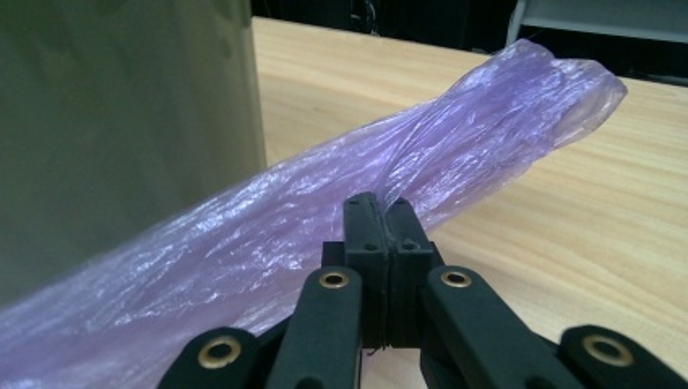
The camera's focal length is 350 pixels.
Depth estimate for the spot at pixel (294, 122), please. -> It's roughly 29 centimeters from the lens.
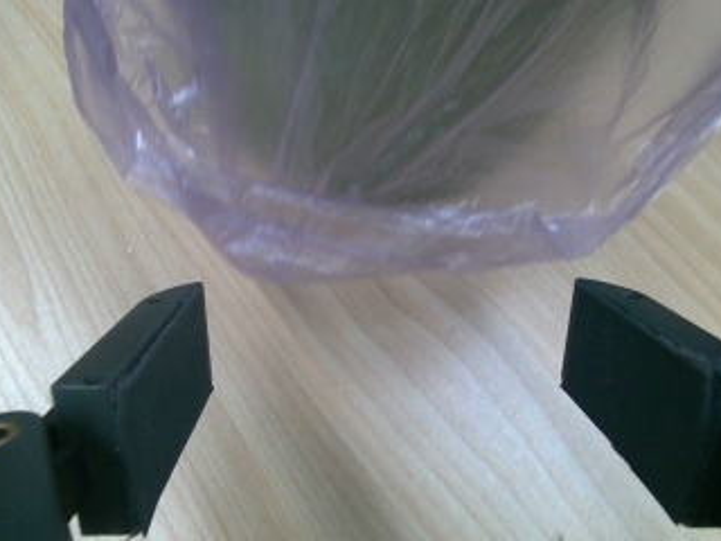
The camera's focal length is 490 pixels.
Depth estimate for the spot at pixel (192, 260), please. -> It's roughly 18 centimeters from the lens.
